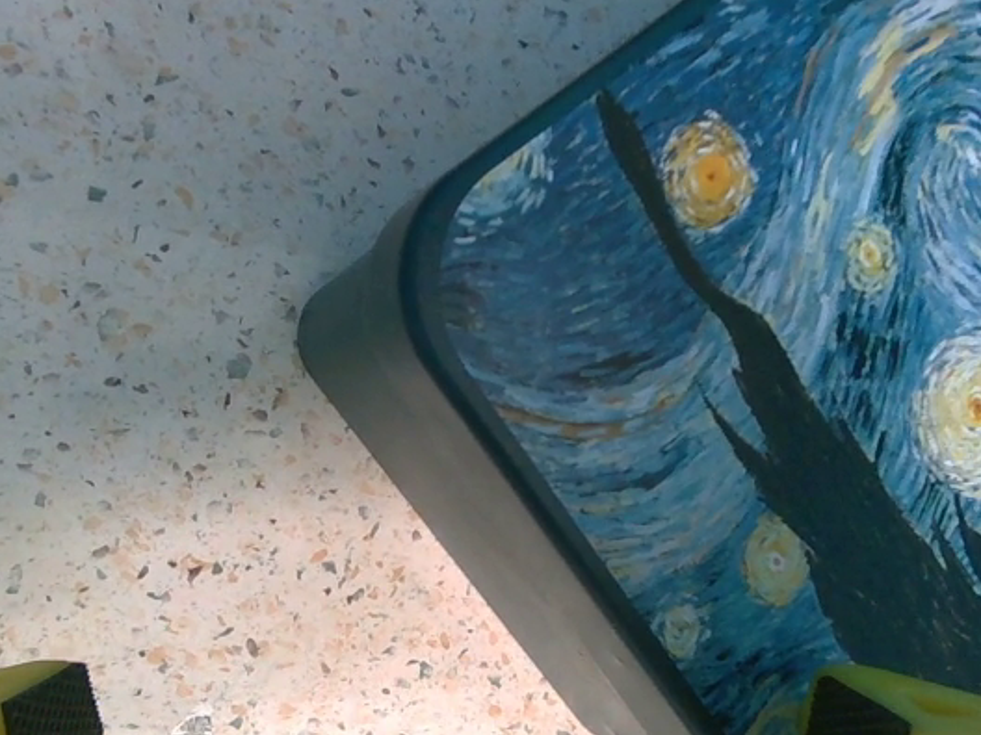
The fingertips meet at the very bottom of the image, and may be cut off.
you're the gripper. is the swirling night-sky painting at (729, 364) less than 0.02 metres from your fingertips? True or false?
False
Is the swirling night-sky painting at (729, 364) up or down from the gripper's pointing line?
Up
